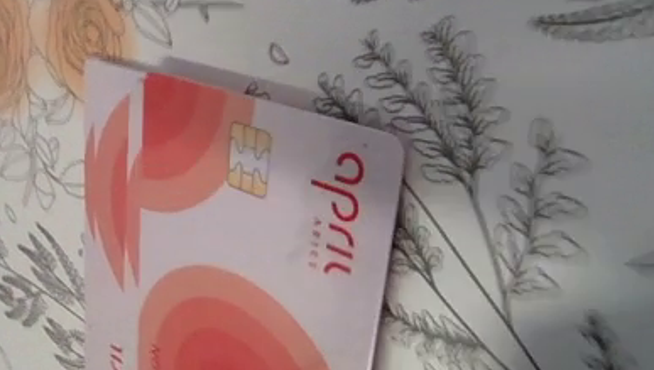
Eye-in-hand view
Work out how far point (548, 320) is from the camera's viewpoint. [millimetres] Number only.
97
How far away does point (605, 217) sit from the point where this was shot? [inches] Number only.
3.6
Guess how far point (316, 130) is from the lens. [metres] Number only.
0.112
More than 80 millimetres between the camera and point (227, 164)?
Yes
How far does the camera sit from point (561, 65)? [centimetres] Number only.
8.9
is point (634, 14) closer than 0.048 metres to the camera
No
